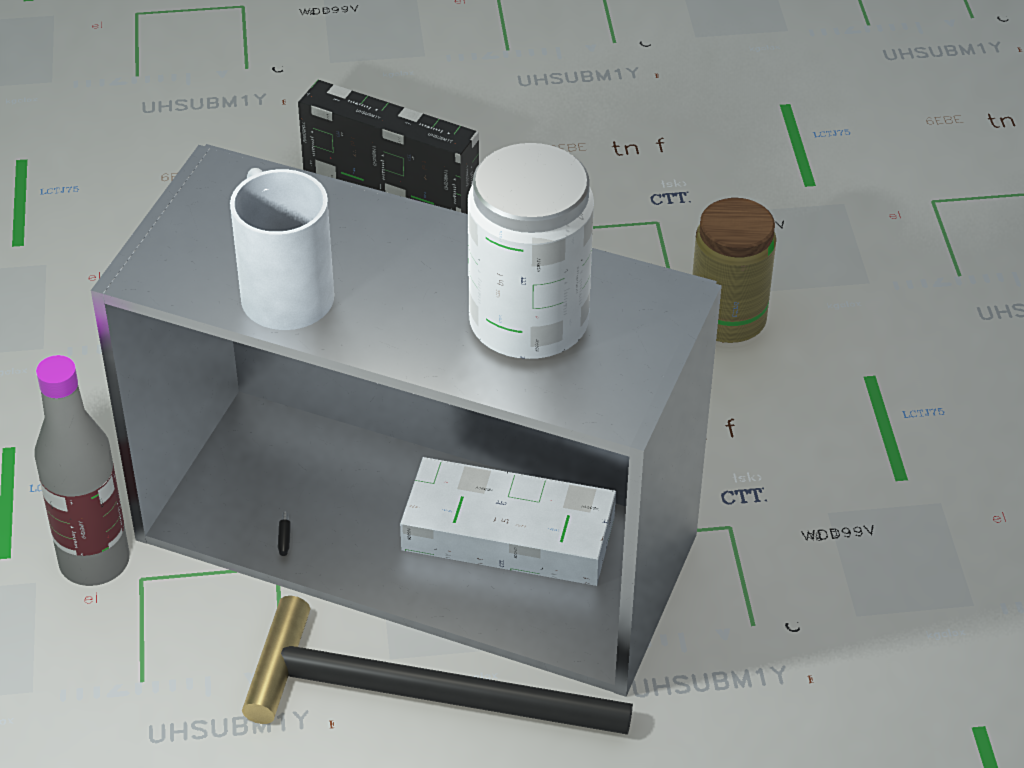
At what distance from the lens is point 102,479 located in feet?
6.006

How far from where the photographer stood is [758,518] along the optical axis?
1964 mm

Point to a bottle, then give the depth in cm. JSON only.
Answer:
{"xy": [78, 481], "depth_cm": 181.5}

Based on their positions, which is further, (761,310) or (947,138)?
(947,138)

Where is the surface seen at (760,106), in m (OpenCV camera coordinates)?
(0.255, -0.285, 2.343)

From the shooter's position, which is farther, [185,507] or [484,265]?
[185,507]

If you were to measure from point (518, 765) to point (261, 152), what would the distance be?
2.536ft

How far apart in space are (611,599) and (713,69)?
28.30 inches

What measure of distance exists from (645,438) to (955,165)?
0.784 m

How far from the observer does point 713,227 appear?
203.4 cm

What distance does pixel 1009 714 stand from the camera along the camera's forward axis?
1825 millimetres

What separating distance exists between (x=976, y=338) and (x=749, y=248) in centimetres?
25.2

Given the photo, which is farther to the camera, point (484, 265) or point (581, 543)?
point (581, 543)

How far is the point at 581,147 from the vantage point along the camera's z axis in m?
2.297

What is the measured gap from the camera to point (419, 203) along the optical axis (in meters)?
1.798

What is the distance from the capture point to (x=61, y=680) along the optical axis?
6.048 ft

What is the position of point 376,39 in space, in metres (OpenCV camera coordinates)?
(-0.143, -0.364, 2.415)

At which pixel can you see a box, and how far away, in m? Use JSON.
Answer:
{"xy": [508, 521], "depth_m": 1.900}

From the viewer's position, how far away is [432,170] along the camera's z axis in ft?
7.131
